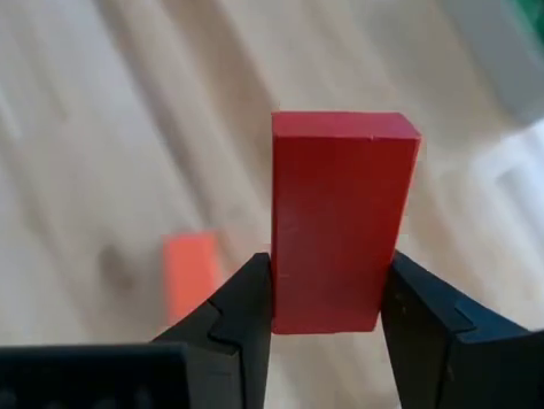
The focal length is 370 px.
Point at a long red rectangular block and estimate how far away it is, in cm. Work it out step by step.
Location: (344, 154)
Edge pixels: (272, 223), (399, 224)
Span in the image = √((399 - 272)² + (224 - 223)²) = 127 px
Actual span ≈ 2.9 cm
Distance from the camera = focal length × actual span / span in the image = 370 × 2.9 / 127 = 8.4 cm
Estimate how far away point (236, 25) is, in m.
0.287
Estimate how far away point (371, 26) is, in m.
0.307
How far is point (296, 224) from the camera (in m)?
0.086
